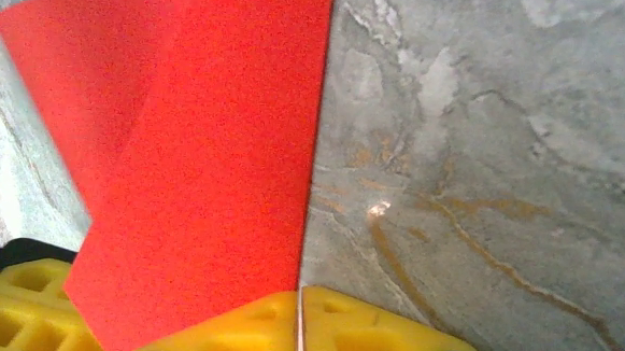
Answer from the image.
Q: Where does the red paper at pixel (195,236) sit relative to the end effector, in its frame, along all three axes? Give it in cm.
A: Left by 2.4cm; up by 1.2cm; forward by 1.0cm.
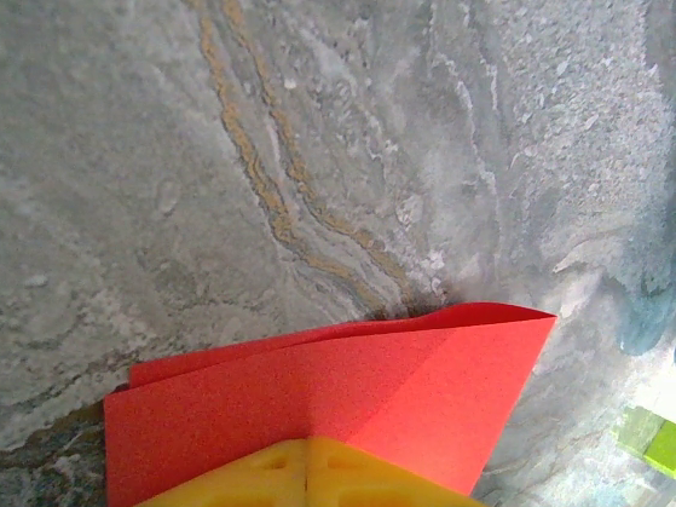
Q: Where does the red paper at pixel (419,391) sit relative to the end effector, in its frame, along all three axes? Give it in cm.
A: Right by 2.4cm; up by 0.9cm; forward by 1.1cm.
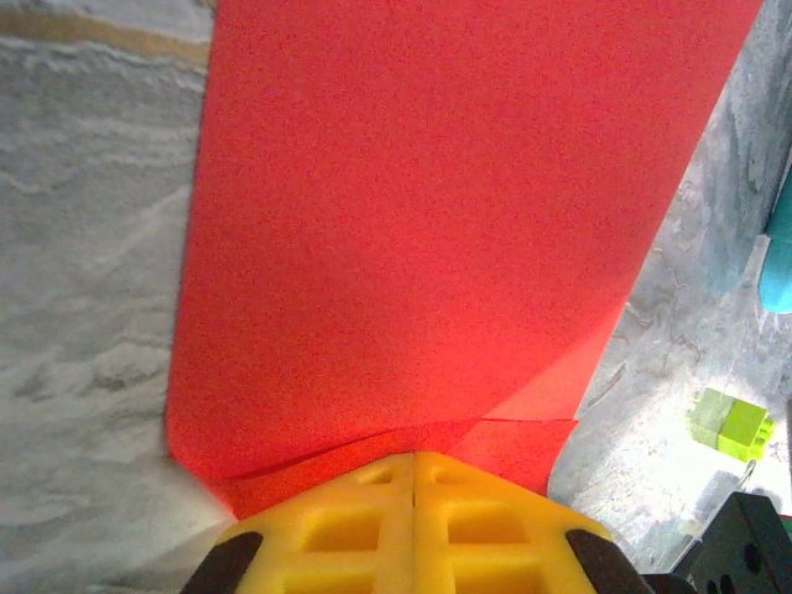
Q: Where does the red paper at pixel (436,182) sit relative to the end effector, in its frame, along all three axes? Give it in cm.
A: Right by 0.4cm; up by 5.5cm; forward by 0.9cm.
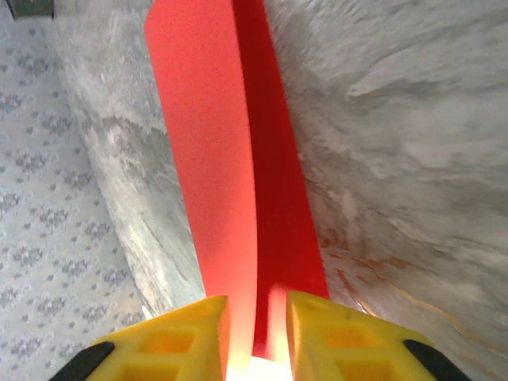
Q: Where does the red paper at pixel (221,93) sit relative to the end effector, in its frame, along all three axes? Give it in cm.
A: Left by 1.4cm; up by 5.5cm; forward by 5.7cm.
